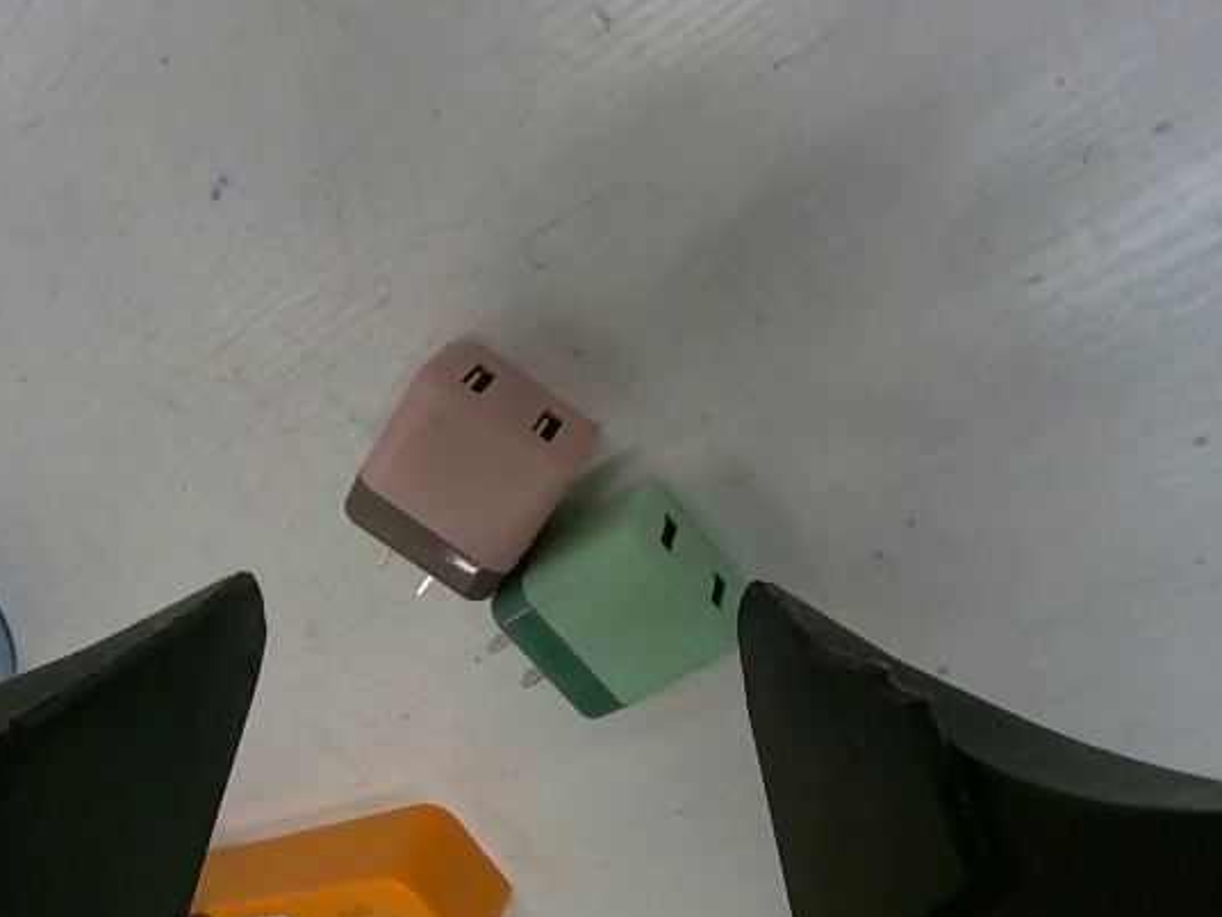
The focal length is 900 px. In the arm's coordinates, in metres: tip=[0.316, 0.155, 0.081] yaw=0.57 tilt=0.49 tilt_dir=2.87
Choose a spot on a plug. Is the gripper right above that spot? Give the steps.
Plug: pixel (479, 451)
Spot straight below the gripper: (588, 470)
Offset right in the image: about -0.021 m
Offset up in the image: about 0.005 m
Image right, in the arm's axes = (cos(yaw), sin(yaw)) = (cos(0.57), sin(0.57)) = (0.842, 0.540)
Image up, in the arm's axes = (-sin(yaw), cos(yaw)) = (-0.540, 0.842)
Move = offset right * image right + offset up * image up = -0.021 * (0.842, 0.540) + 0.005 * (-0.540, 0.842) = (-0.020, -0.007) m
Target = tip + move = (0.316, 0.155) + (-0.020, -0.007) = (0.296, 0.148) m
Distance to move = sqrt((-0.020)^2 + (-0.007)^2) = 0.021 m
Lined up (within 0.02 m)? 0.021 >= 0.02, so no
